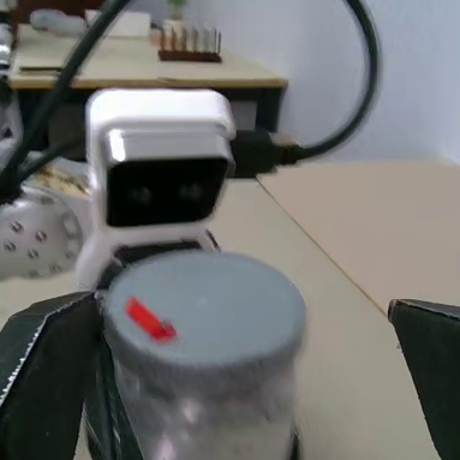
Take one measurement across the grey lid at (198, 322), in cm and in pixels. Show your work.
Physical size ≈ 4.3 cm
Edges: (106, 322), (304, 322)
Size in the image = 304 - 106 = 198 px
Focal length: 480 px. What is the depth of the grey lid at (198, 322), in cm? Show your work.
Depth = focal length · physical size / size in the image = 480 · 4.3 / 198 = 10.4 cm
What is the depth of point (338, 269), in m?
0.526
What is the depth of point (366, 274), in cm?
52.1
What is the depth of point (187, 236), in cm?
18.5
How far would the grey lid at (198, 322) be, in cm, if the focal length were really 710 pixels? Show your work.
Depth = focal length · physical size / size in the image = 710 · 4.3 / 198 = 15.4 cm
